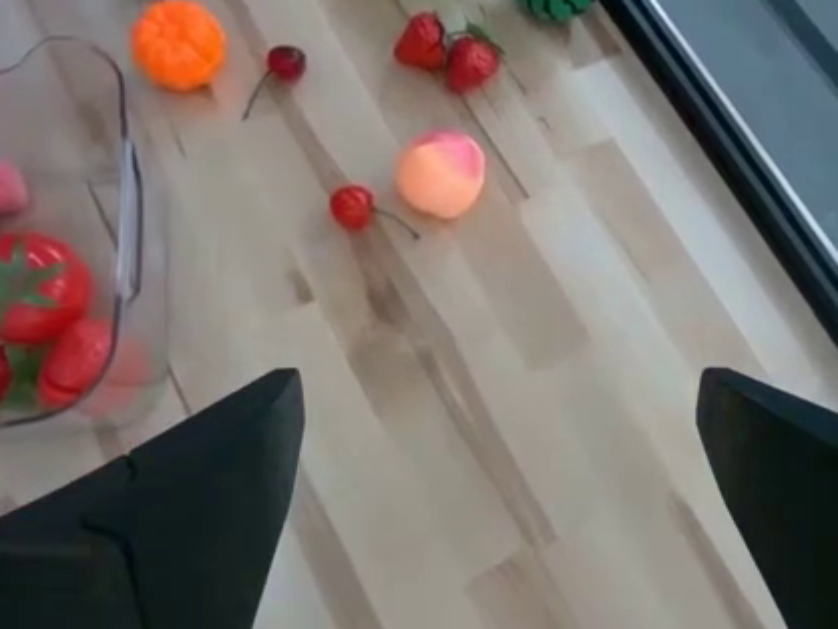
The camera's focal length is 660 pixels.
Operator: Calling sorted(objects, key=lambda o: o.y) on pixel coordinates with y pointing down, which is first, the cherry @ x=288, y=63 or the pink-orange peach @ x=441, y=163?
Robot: the cherry
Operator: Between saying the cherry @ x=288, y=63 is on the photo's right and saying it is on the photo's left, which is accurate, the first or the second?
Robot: the second
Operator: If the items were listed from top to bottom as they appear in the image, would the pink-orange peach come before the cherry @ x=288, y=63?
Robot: no
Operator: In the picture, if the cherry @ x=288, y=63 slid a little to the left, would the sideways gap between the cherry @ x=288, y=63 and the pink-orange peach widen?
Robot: yes
